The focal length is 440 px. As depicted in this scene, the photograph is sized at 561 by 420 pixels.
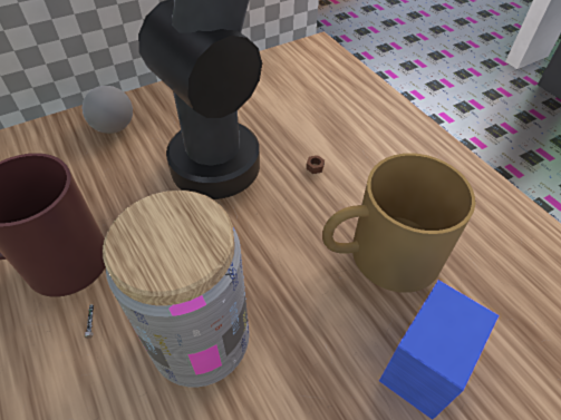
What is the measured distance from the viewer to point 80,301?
1.335ft

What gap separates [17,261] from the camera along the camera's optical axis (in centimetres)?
36.3

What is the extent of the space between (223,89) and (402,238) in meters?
0.199

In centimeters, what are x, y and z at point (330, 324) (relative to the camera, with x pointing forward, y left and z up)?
(39.5, -4.5, -10.2)

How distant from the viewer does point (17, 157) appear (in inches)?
14.52

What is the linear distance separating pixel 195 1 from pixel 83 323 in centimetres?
28.9

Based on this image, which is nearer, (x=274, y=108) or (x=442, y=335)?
(x=442, y=335)

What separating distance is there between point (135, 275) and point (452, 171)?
27.9 cm

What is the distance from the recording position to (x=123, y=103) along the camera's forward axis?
517 mm

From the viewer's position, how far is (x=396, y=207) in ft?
1.488

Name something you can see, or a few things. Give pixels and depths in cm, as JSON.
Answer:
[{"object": "ball", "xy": [107, 109], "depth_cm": 50.6}, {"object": "mug", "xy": [38, 241], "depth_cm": 34.7}, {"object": "jar", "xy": [181, 284], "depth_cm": 24.6}]

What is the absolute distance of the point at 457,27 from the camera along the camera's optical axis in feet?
6.837

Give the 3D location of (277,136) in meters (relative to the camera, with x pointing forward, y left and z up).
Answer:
(0.548, 0.004, 0.092)

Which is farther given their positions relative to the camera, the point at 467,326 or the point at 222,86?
the point at 222,86

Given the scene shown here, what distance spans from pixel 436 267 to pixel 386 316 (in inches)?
2.48

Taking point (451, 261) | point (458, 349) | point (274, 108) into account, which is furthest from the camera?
point (274, 108)

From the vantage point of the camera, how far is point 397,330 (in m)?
0.392

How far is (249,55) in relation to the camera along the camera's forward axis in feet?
1.242
